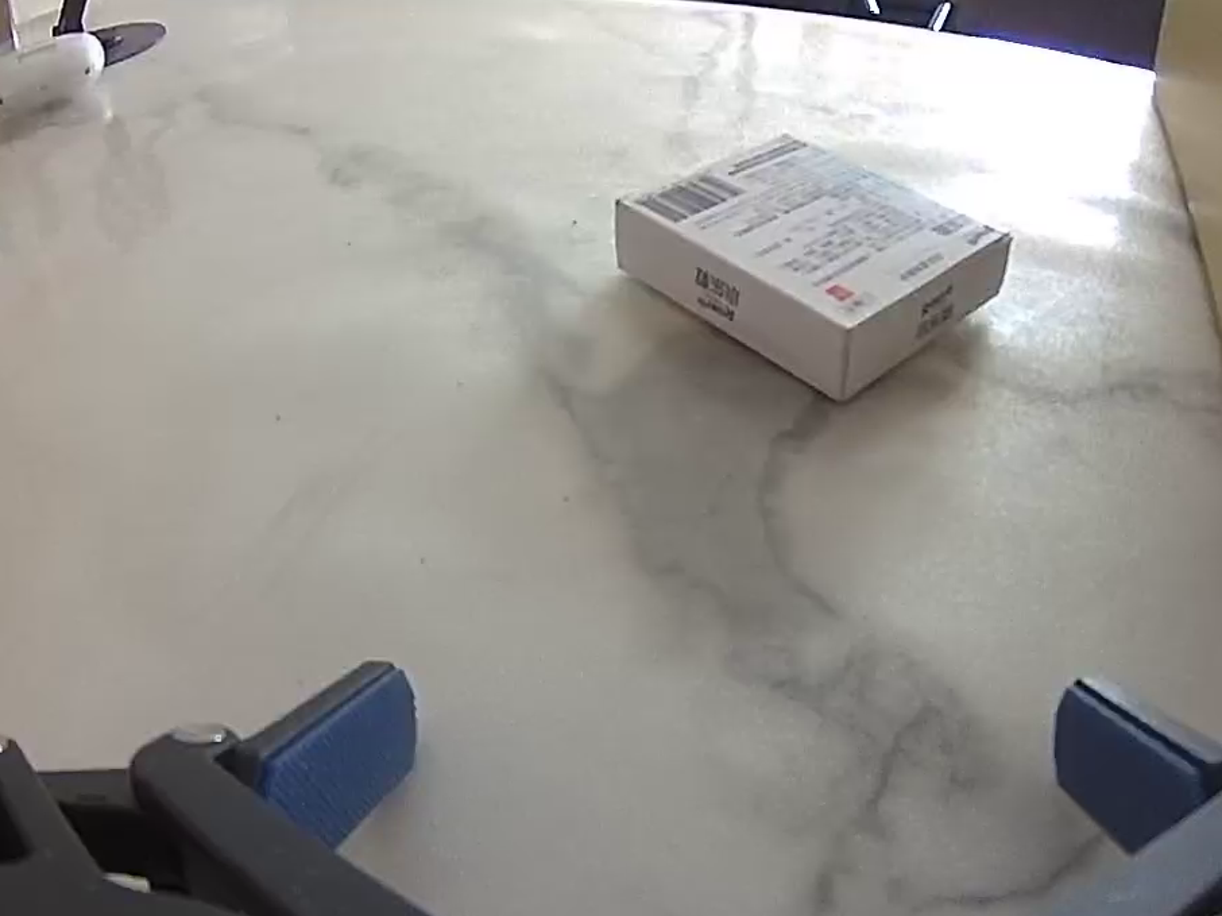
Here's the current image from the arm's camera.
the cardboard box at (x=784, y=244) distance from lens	24 cm
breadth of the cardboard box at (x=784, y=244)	8 cm
